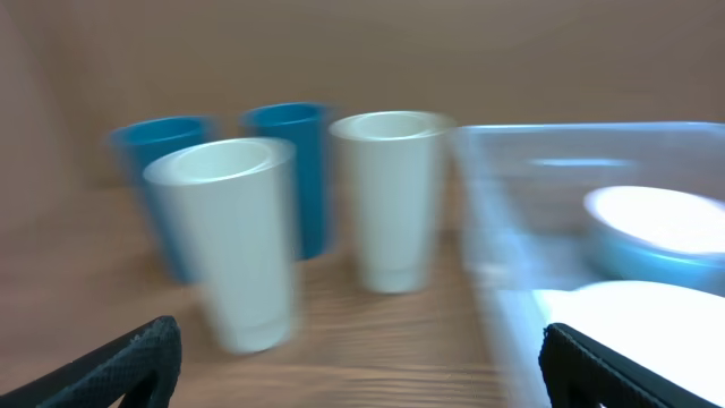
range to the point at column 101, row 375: 6.7 cm.
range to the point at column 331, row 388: 28.5 cm.
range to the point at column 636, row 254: 33.2 cm.
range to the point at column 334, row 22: 52.2 cm.
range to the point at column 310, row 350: 31.8 cm.
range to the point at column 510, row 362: 29.7 cm.
